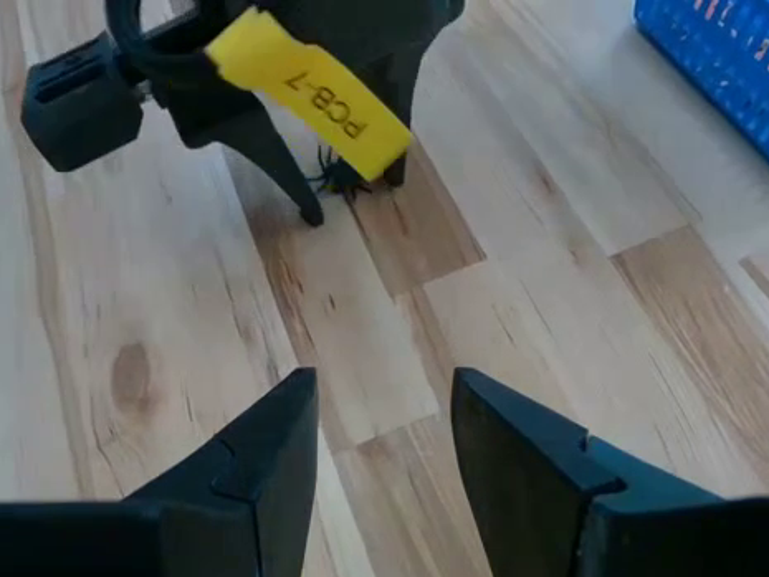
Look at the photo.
<question>remaining TCP advance to the blue basket at pixel (754,48), in cm? Answer in a sentence.</question>
<answer>Counting only the direction the gripper points, the blue basket at pixel (754,48) is ahead of the jaw tips by 13.2 cm.</answer>
<question>vertical gripper-frame offset to the blue basket at pixel (754,48), in cm? Answer in a sentence.</question>
<answer>The up/down move of the end effector in its own frame that lines it up with the blue basket at pixel (754,48) is 7.3 cm up.</answer>
<question>If I wanted my jaws lined up with the blue basket at pixel (754,48), how far would I slide sideways, in cm? Answer in a sentence.</question>
<answer>Compared with the fingertips, the blue basket at pixel (754,48) sits off to the side by 15.0 cm right.</answer>
